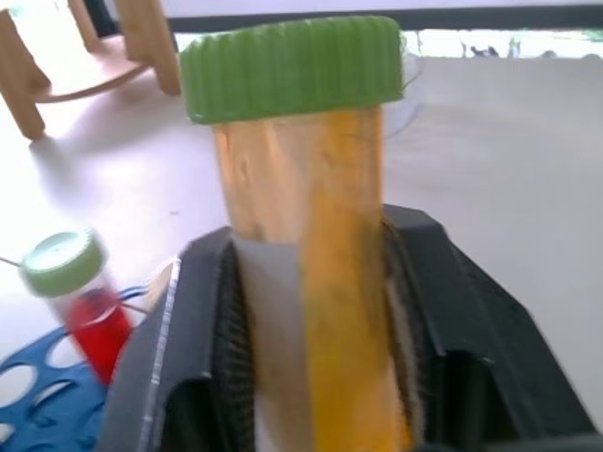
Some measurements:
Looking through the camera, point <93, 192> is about 48 cm away.
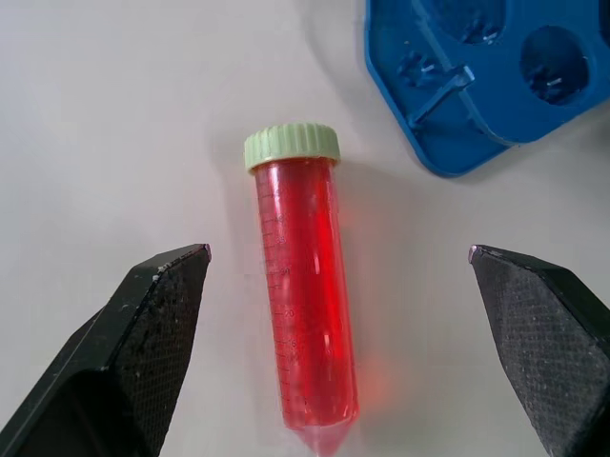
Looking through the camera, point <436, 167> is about 16 cm away.
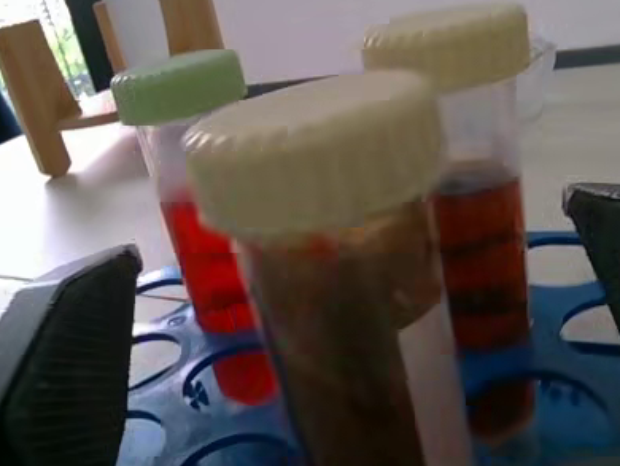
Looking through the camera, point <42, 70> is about 56 cm away.
